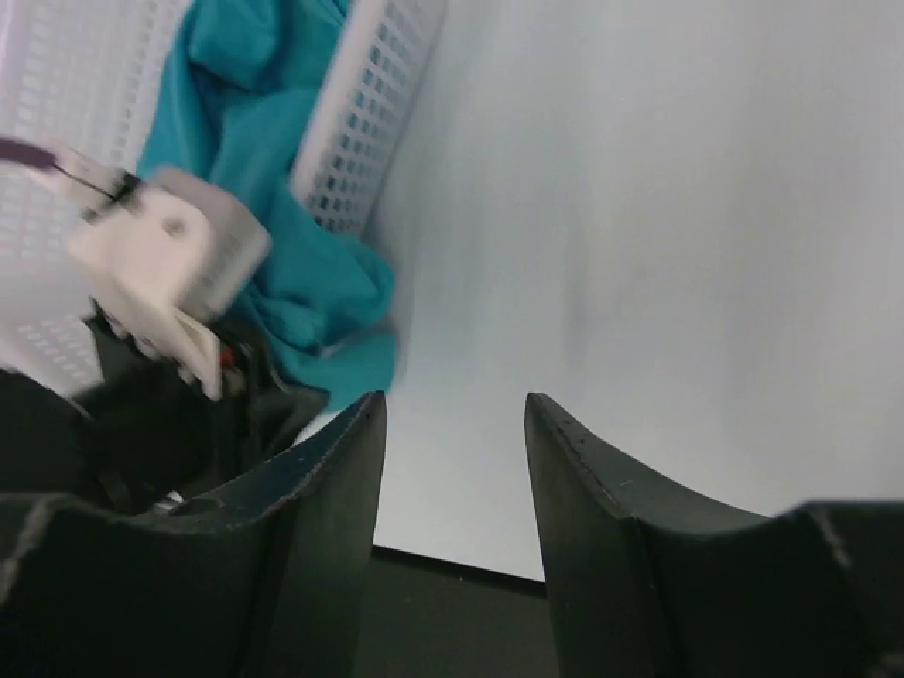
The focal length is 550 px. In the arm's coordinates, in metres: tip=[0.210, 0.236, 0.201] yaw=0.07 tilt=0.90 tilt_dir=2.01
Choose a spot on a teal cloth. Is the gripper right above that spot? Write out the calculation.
Teal cloth: pixel (269, 184)
Going straight down, the gripper lands at: (589, 351)
Gap right in the picture ~ -0.130 m
Gap up in the picture ~ 0.085 m
Picture right, in the arm's axes = (cos(yaw), sin(yaw)) = (cos(0.07), sin(0.07)) = (0.998, 0.070)
Picture up, in the arm's axes = (-sin(yaw), cos(yaw)) = (-0.070, 0.998)
Move = gap right * picture right + gap up * picture up = -0.130 * (0.998, 0.070) + 0.085 * (-0.070, 0.998) = (-0.136, 0.076) m
Target = tip + move = (0.210, 0.236) + (-0.136, 0.076) = (0.074, 0.312) m
Length of the move = sqrt((-0.136)**2 + 0.076**2) = 0.156 m
Lined up (within 0.02 m)? 0.156 >= 0.02, so no
